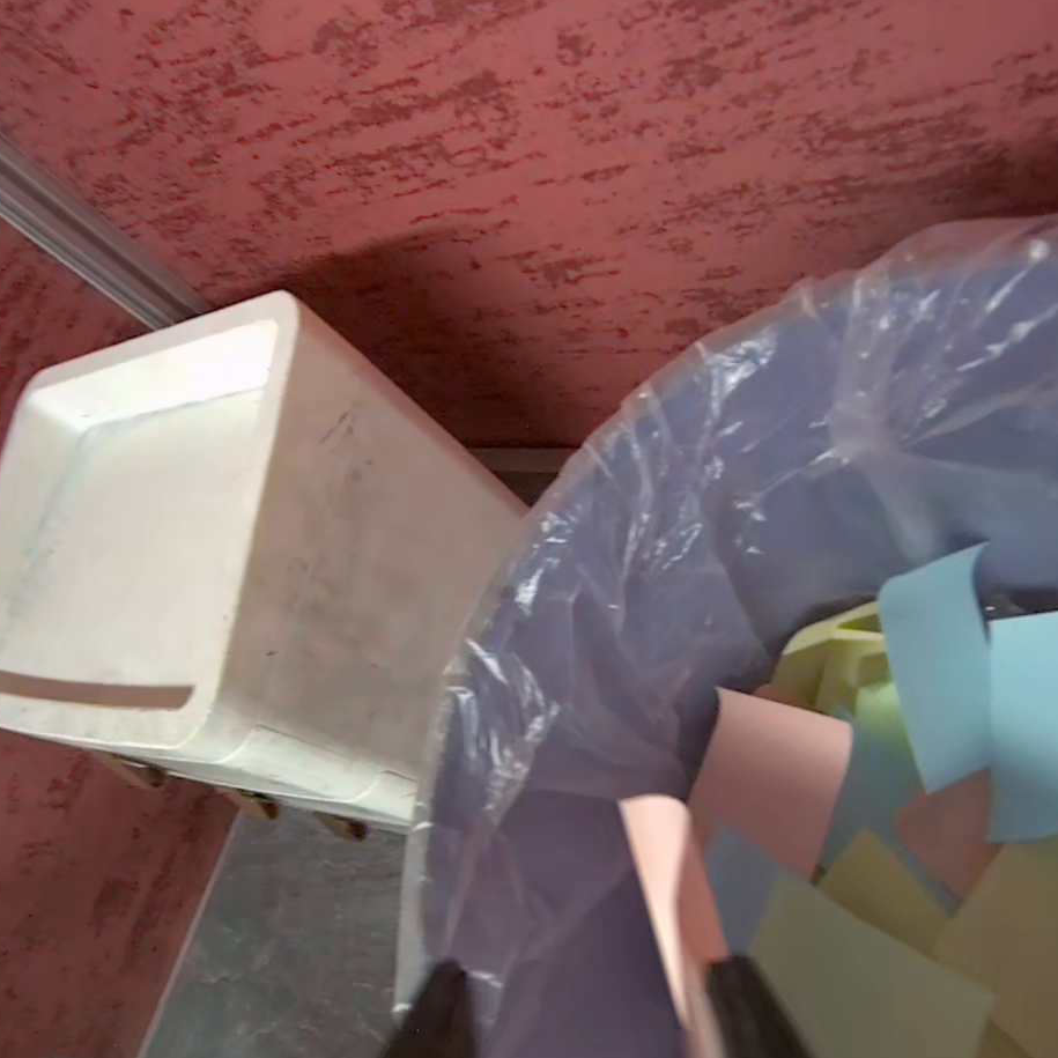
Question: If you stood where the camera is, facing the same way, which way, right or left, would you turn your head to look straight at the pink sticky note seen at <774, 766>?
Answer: right

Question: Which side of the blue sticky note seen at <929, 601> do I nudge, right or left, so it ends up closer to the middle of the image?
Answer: right

